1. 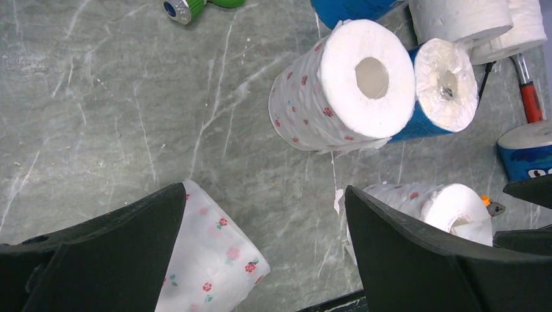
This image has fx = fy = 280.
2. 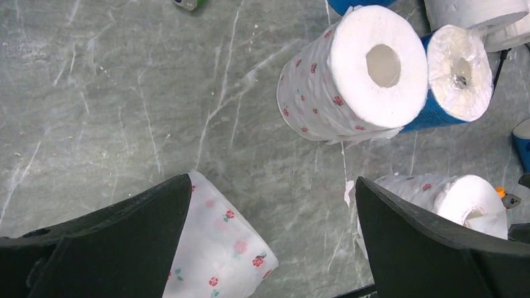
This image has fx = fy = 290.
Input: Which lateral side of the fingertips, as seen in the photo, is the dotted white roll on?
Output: right
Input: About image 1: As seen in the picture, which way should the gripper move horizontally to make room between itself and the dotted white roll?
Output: left
